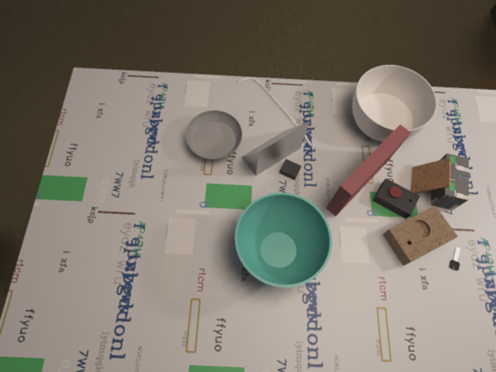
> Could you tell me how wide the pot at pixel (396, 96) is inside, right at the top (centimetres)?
17.6cm
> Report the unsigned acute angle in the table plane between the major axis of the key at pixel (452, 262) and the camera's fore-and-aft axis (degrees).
20°
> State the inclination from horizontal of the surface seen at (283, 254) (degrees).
0°
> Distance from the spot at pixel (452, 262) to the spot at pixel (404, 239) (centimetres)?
12.2cm
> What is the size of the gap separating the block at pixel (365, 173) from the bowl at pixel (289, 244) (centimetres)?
5.4cm
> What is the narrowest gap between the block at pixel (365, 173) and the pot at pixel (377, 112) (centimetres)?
0.9cm
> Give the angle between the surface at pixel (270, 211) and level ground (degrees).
62°
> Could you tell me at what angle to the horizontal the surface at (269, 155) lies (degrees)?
90°
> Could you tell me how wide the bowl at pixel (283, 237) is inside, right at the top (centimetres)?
17.0cm
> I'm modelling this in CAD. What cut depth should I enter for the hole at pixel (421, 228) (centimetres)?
0.8cm
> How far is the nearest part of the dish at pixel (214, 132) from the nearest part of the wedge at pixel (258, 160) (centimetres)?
2.1cm
